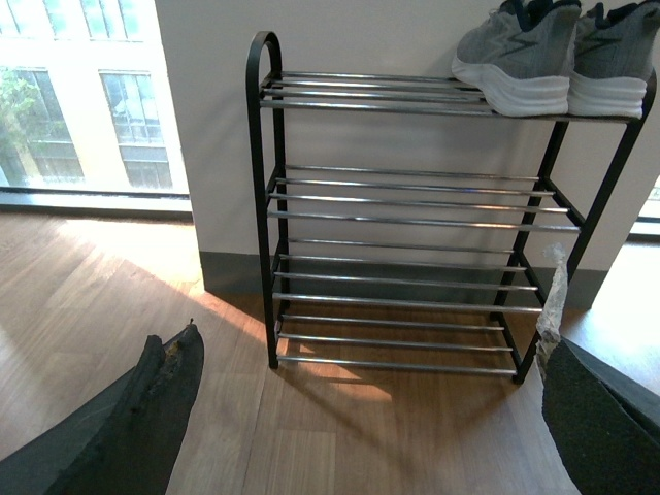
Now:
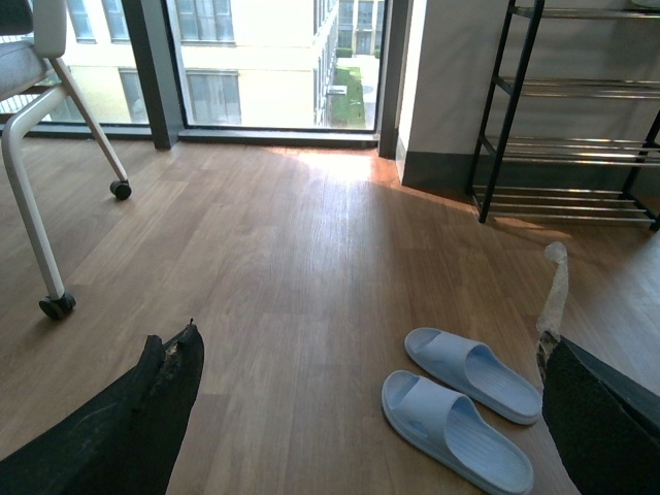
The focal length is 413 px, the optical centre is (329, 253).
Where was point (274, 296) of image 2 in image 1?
hidden
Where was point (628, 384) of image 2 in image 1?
on the gripper
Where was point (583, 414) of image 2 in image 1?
on the gripper
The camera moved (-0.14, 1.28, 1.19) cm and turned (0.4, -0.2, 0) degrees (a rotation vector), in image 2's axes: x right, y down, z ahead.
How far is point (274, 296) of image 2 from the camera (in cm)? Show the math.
In image 1: hidden, so can't triangulate
Depth ≈ 86.6 cm
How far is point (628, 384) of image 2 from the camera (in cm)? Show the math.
In image 1: it moves with the camera, so can't triangulate
Depth ≈ 7.8 cm
